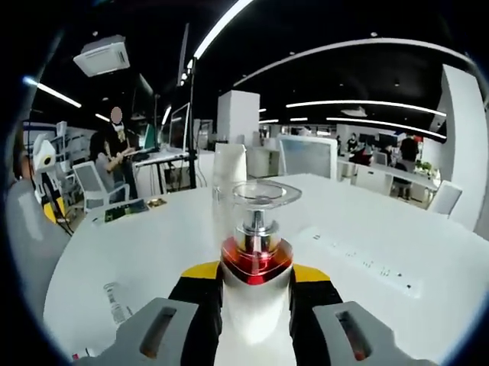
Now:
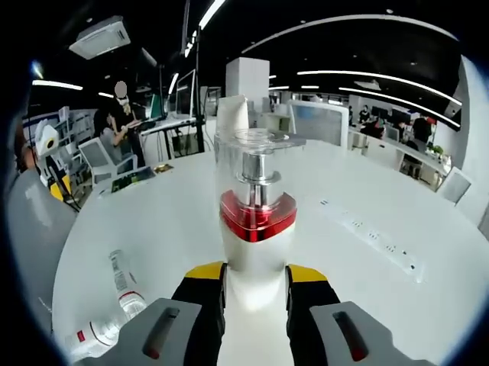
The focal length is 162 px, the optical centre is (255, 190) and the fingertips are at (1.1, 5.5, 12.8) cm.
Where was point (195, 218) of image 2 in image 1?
[190, 255]
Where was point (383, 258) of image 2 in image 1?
[378, 283]
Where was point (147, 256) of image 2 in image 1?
[144, 290]
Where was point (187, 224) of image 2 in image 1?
[182, 261]
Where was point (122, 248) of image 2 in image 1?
[118, 281]
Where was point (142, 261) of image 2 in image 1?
[138, 294]
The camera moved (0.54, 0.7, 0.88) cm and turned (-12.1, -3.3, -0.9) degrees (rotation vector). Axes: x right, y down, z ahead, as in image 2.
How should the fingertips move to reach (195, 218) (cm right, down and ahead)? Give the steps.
Same point in image 1: (190, 255)
Lens distortion: too large to triangulate
Depth by eye ≈ 26.7 cm
Right of the camera ≈ -10.5 cm
Down from the camera ≈ 4.8 cm
Offset = (right, down, depth) − fingertips = (-10.5, 4.8, 26.7) − (1.1, 5.5, 12.8) = (-11.6, -0.7, 13.9) cm
Would closing now pinch that exact spot? no
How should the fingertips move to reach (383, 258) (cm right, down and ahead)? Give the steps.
Same point in image 1: (378, 283)
Lens distortion: too large to triangulate
Depth by eye ≈ 17.8 cm
Right of the camera ≈ 20.4 cm
Down from the camera ≈ 10.8 cm
Offset = (right, down, depth) − fingertips = (20.4, 10.8, 17.8) − (1.1, 5.5, 12.8) = (19.3, 5.3, 5.0) cm
Would closing now pinch that exact spot? no
